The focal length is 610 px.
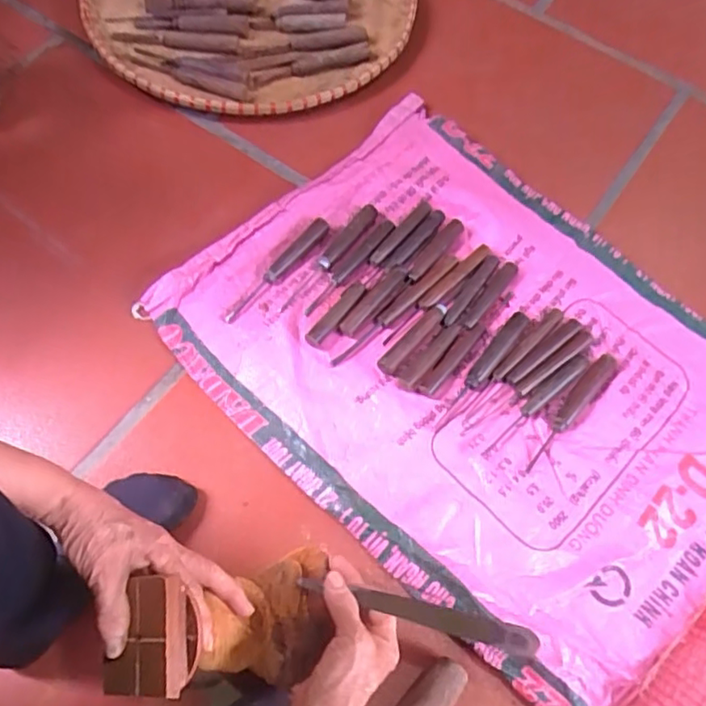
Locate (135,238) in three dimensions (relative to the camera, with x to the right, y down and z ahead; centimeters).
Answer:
(-25.8, -13.5, 71.6)

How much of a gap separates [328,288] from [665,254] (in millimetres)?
438

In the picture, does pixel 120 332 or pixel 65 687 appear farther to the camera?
pixel 120 332

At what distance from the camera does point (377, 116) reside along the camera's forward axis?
84.2cm

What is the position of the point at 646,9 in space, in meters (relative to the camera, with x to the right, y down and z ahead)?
(0.464, -0.544, 0.964)

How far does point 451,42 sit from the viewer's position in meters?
0.824

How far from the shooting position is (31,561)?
0.459 m

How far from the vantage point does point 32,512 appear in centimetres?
43.5

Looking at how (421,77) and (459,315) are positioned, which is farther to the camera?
(421,77)

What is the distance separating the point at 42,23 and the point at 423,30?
530 mm

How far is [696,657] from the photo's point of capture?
572 mm

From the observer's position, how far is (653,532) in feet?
2.045

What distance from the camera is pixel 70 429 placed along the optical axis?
648mm

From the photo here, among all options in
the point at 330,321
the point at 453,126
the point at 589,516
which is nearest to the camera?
the point at 589,516

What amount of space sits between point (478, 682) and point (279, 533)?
0.233 metres

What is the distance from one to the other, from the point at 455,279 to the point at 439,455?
0.217m

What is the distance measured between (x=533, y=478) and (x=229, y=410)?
1.100ft

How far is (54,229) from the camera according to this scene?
733mm

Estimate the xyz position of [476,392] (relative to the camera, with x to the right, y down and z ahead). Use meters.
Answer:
(0.140, 0.045, 0.686)

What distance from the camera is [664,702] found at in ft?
1.841

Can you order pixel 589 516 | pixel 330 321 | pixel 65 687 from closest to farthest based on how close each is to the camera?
pixel 65 687, pixel 589 516, pixel 330 321

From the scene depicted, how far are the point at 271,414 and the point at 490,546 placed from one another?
265 mm

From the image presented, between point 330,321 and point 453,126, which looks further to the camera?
point 453,126
